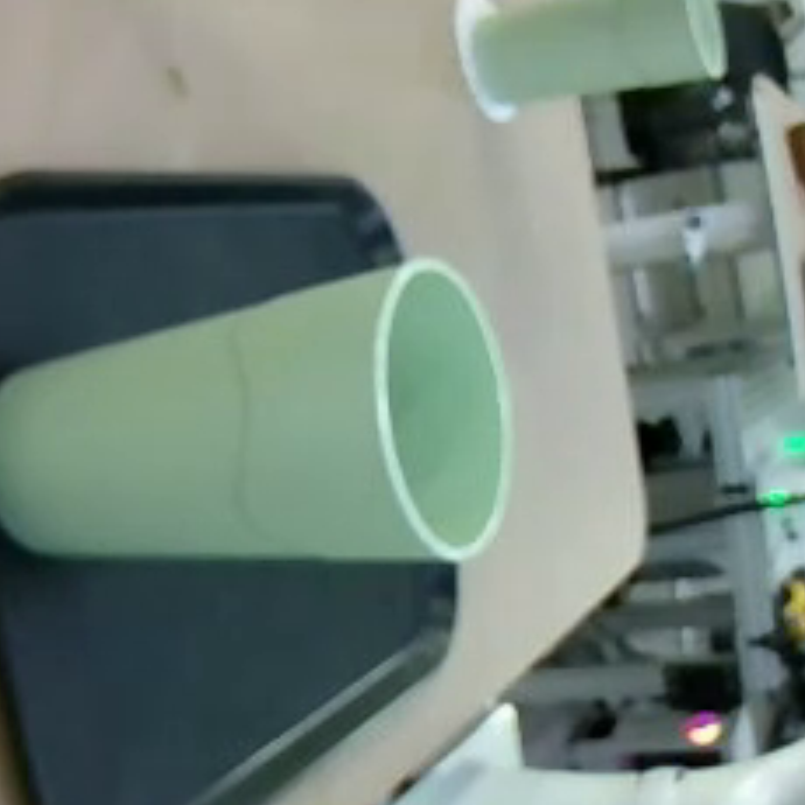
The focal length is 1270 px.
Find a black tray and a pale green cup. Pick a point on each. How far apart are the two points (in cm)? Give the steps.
Black tray: at (173, 691), depth ~ 49.0 cm
Pale green cup: at (330, 421), depth ~ 33.2 cm
Gap across the image ~ 12.5 cm
Depth gap = 49.0 - 33.2 = 15.8 cm
Total distance = sqrt(gap across the image**2 + depth gap**2) = sqrt(12.5**2 + 15.8**2) = 20.1 cm
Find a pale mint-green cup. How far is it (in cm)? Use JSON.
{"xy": [624, 33], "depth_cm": 77.4}
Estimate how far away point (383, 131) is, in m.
0.71
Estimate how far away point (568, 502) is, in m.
0.90
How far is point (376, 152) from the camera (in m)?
0.70
